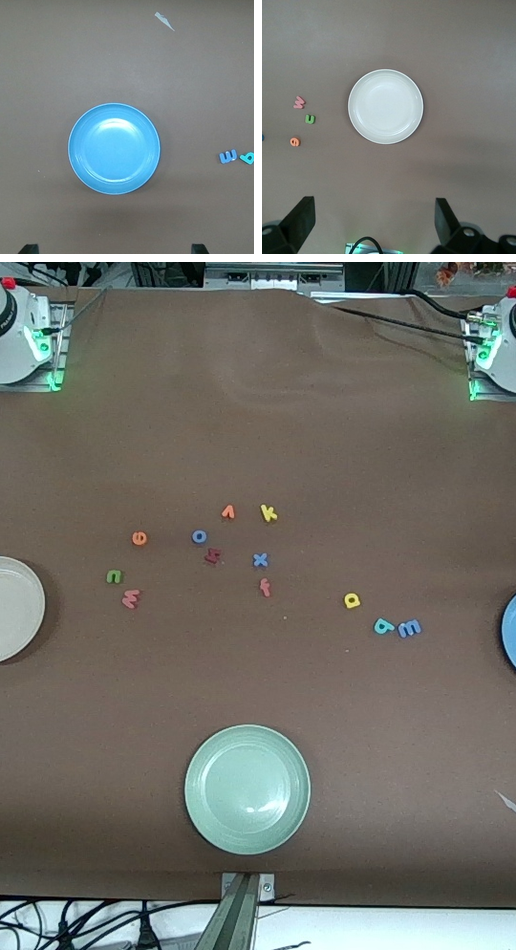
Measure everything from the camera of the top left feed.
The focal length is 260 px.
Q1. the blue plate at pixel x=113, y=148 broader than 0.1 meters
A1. Yes

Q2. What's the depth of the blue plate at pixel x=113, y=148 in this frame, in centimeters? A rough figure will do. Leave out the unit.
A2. 57

